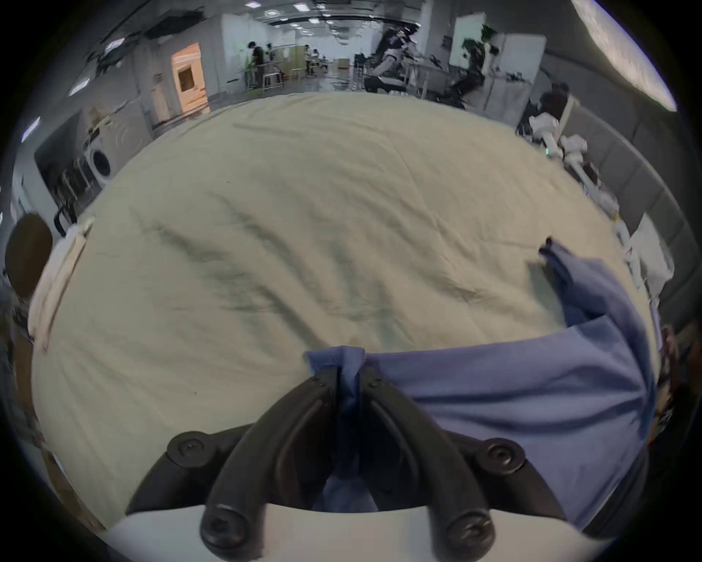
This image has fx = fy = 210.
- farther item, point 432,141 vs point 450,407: Point 432,141
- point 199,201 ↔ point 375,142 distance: 9.3 inches
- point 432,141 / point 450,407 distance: 14.1 inches
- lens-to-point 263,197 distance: 6.7 inches
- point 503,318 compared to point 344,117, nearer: Point 503,318
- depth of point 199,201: 6.8 inches
